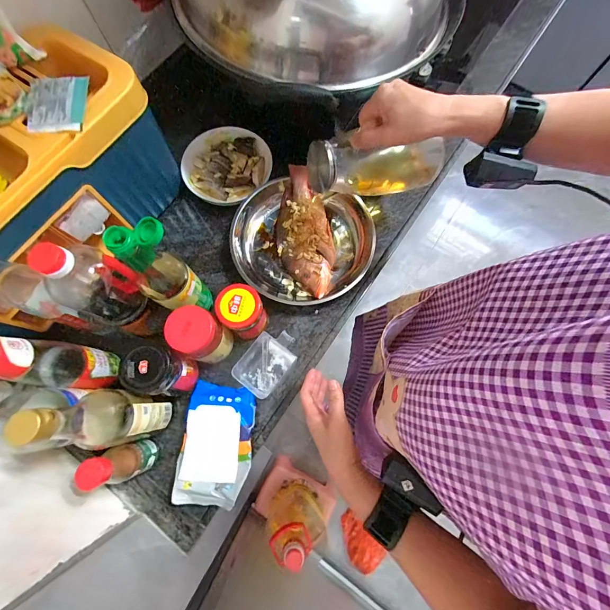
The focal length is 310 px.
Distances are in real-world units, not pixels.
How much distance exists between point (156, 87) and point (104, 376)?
51.1 centimetres

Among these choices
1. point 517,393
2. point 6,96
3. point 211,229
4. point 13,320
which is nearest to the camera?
point 517,393

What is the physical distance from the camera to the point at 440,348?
1.046ft

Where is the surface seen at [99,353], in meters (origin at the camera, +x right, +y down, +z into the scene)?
(-0.305, 0.073, 0.463)

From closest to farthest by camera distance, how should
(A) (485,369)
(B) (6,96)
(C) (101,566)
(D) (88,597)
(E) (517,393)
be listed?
(E) (517,393), (A) (485,369), (D) (88,597), (C) (101,566), (B) (6,96)

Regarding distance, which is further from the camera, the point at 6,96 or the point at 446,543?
the point at 6,96

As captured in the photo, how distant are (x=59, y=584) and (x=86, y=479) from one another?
9.7 centimetres

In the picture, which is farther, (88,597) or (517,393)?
(88,597)

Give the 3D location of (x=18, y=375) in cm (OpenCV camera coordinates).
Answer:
(-31.2, 7.6, 33.8)

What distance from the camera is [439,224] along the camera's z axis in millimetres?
1650

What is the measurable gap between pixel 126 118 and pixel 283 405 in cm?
48.1

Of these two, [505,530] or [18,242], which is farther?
[18,242]

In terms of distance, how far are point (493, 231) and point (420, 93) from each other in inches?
60.58

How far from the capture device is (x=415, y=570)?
0.316 meters

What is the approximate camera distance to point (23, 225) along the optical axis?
1.338 ft

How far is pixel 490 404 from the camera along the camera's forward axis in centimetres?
18.9

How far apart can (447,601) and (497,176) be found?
44.5cm

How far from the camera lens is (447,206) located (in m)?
1.635

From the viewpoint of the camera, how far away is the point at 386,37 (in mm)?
457

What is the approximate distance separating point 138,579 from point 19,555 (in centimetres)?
12.0

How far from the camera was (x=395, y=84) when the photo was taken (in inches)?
13.99

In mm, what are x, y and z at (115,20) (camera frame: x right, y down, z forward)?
(-322, -483, 529)

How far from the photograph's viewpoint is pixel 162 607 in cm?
32.4
